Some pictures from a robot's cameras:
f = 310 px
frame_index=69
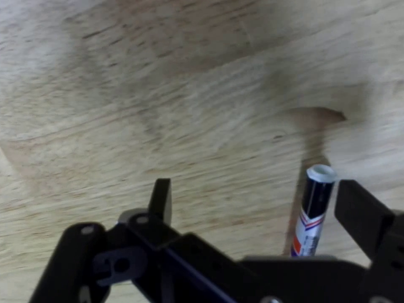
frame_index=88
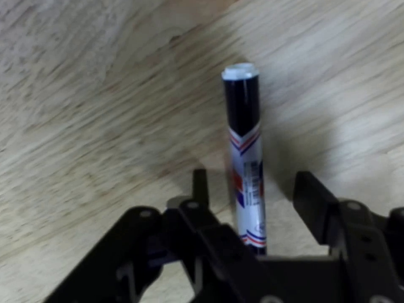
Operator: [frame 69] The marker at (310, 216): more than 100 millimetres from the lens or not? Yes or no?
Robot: Yes.
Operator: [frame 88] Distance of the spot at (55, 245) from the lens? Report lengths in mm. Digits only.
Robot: 188
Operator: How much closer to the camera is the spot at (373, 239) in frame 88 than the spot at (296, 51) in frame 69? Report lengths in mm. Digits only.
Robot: 64
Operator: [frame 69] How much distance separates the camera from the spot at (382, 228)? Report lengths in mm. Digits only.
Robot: 125
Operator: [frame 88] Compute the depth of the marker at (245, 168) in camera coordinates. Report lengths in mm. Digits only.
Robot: 148
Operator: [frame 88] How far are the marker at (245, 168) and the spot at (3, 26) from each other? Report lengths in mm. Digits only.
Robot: 126
